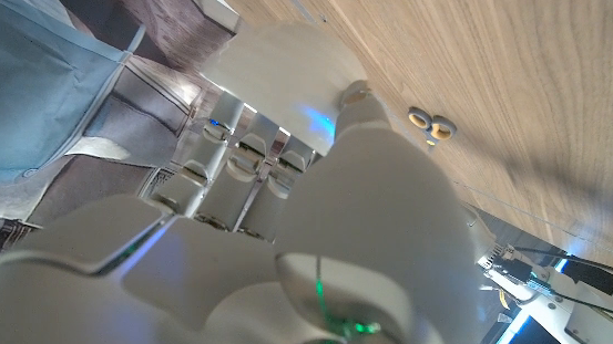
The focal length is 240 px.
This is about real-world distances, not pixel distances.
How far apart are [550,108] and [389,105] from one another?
269 millimetres

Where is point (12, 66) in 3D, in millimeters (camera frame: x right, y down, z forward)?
(-447, -148, 336)

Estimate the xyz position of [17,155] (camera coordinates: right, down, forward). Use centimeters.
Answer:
(-49.4, -2.6, 37.6)

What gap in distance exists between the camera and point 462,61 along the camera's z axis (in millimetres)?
291

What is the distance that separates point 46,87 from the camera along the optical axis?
0.359 metres

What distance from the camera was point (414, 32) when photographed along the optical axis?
0.964 ft

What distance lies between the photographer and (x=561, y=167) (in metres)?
0.372

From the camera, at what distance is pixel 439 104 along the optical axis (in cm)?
40.8

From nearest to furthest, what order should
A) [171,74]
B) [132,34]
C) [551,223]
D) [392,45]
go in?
[392,45] < [132,34] < [171,74] < [551,223]

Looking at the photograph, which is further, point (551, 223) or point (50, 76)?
point (551, 223)

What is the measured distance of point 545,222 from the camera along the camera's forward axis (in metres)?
0.616

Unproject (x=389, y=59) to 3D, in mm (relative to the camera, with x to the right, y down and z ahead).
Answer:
(119, -152, 371)

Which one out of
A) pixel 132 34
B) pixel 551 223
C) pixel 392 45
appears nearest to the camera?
pixel 392 45

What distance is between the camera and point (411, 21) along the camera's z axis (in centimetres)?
28.0

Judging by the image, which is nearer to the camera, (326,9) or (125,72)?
(326,9)

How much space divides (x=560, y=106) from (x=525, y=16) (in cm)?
11.8

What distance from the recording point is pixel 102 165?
0.498 meters

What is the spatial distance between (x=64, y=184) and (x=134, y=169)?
0.128m

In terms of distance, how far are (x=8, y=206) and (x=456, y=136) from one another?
847 mm

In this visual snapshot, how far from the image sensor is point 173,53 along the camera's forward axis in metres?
0.506

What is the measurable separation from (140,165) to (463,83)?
2.024 ft

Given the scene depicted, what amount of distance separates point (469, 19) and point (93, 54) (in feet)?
1.740

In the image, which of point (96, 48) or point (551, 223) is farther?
point (551, 223)
